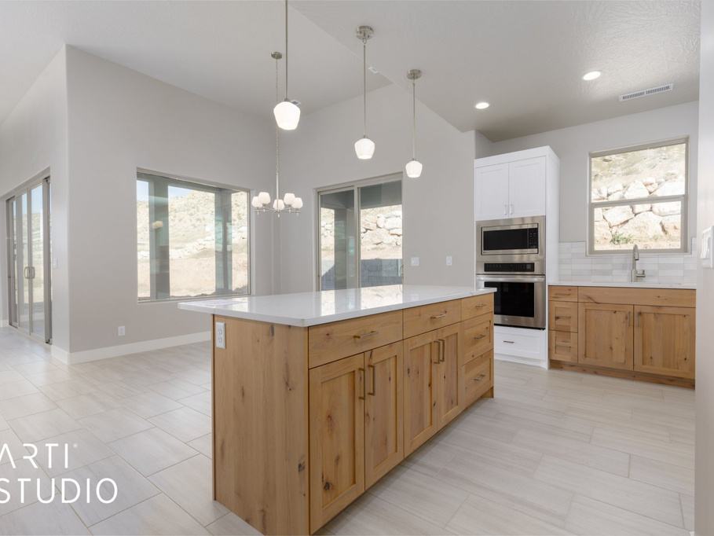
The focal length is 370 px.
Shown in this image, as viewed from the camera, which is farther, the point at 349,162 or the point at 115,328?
the point at 349,162

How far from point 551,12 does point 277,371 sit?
2693mm

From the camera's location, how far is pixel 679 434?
2.30 m

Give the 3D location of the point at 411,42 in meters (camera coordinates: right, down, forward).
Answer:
(0.40, -1.64, 2.68)

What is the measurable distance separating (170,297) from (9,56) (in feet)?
10.5

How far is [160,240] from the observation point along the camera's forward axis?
4.96 metres

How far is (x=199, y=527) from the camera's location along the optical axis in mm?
1516

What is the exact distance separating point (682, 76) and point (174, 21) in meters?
4.62

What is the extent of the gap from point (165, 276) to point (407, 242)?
328 cm

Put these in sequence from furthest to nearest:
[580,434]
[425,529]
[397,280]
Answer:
[397,280] → [580,434] → [425,529]

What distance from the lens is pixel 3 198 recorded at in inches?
253

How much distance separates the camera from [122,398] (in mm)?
2999

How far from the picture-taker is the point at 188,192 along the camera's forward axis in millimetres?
5288

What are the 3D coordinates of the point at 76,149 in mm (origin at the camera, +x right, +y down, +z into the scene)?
(-3019, -1275, 4050)

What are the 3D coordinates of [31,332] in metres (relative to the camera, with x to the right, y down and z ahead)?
(-4.71, 0.93, 5.46)

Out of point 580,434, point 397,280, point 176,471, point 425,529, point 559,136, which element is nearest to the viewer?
point 425,529

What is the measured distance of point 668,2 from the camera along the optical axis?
219cm

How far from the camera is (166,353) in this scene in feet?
14.9

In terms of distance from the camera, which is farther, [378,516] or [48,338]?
[48,338]

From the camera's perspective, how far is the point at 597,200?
4.17m

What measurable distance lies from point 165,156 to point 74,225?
55.4 inches

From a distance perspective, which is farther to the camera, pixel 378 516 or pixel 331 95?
pixel 331 95

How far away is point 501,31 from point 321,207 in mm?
3897
